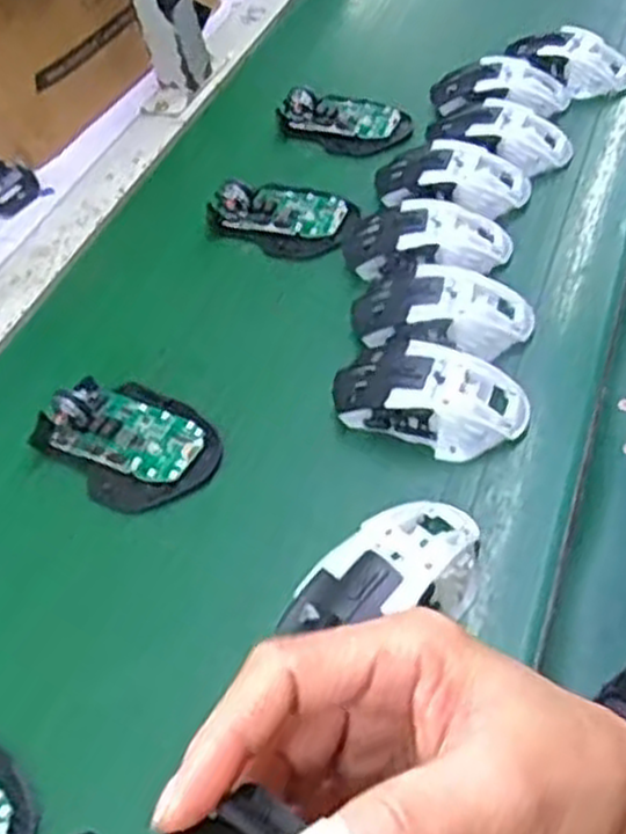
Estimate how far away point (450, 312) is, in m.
0.570
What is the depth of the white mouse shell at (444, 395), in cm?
54.1
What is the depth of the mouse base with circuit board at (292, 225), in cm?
68.1
